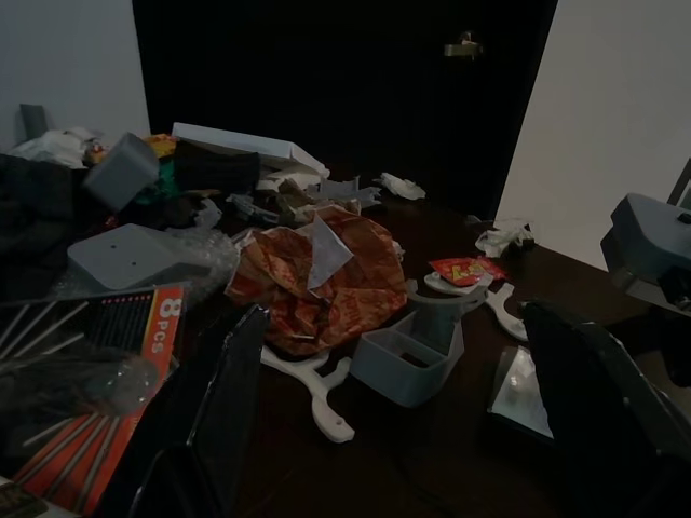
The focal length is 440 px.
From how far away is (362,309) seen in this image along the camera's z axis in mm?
319

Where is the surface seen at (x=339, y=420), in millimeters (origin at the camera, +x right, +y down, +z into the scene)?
(-8, 99, 265)

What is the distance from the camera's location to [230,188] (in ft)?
1.726

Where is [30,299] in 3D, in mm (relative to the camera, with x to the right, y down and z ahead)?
(-217, 29, 294)

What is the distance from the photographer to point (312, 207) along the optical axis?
1.569 ft

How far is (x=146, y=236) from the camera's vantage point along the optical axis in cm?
32.5

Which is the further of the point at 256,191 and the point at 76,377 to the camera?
the point at 256,191

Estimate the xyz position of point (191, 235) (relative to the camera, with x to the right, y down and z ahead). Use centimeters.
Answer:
(-13.7, -1.7, 37.3)

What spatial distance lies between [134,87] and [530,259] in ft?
2.192

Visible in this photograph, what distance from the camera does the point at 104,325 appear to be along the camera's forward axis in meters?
0.249

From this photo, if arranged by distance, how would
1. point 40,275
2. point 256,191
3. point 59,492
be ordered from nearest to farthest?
point 59,492, point 40,275, point 256,191

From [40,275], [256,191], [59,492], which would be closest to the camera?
[59,492]

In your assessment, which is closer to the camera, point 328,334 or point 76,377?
point 76,377

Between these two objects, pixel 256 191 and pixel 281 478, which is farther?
pixel 256 191

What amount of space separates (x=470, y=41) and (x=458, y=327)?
0.934 metres

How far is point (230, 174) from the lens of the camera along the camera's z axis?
1.719 feet

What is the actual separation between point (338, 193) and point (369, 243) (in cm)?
25.0

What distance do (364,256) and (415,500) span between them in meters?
0.157

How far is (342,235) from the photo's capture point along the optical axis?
1.021 ft

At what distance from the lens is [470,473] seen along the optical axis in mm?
240

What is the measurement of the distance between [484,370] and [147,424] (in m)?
0.282

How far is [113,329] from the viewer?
0.804ft

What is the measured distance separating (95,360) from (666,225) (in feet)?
1.009
